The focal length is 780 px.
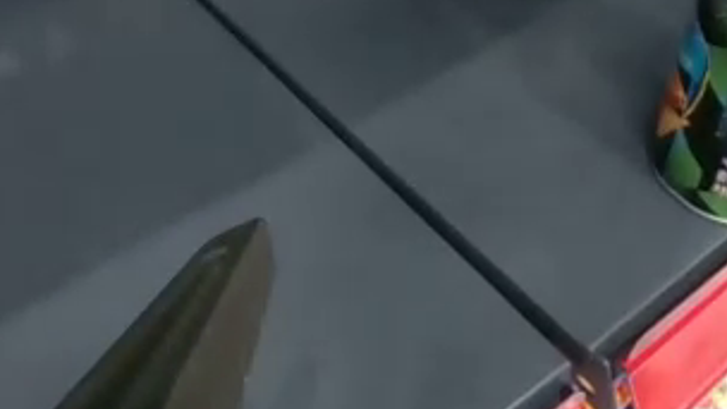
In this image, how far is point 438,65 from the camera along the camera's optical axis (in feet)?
1.152

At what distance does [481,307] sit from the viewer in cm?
26.6

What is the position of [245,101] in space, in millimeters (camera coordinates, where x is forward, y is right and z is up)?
(347, -46, 41)

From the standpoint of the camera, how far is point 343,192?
0.308m

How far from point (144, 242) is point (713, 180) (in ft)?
0.678

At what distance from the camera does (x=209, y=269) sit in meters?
0.115

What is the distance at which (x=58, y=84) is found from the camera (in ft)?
1.191

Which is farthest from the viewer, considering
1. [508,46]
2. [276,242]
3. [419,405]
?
[508,46]

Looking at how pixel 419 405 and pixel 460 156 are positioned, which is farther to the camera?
pixel 460 156

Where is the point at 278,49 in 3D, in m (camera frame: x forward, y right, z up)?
(0.367, -0.034, 0.066)

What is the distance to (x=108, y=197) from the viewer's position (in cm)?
31.8

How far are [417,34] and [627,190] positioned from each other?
126mm

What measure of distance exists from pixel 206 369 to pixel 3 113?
0.284 metres

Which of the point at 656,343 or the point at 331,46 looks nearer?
the point at 656,343

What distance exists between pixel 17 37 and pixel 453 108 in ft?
0.632

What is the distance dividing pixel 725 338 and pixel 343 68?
0.195 m

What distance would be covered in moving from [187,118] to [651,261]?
19.3 cm

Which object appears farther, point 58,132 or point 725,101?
point 58,132

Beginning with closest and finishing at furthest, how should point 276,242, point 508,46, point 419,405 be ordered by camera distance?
point 419,405 → point 276,242 → point 508,46

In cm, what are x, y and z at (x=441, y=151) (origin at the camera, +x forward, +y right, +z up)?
(31.7, 3.2, 2.0)

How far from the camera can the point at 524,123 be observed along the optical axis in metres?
0.323

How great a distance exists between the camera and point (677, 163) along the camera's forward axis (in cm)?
28.4

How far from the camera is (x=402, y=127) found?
0.327 metres
